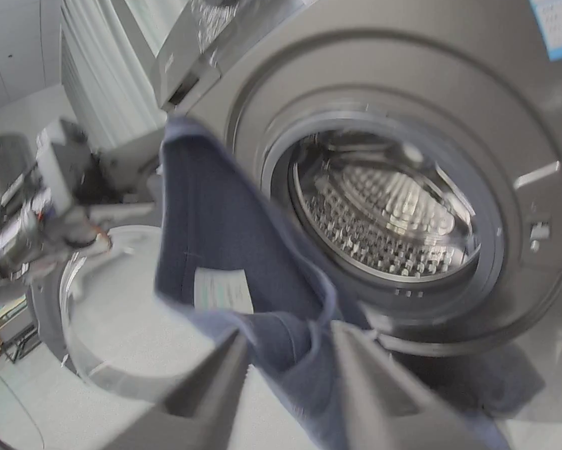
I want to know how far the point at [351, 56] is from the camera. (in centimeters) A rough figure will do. around 19cm
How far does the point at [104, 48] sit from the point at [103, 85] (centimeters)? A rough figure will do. around 43cm
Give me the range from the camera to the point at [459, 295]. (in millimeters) around 274mm
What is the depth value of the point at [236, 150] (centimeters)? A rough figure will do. around 38cm
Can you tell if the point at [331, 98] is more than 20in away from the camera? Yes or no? no
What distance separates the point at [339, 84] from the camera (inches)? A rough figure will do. around 9in
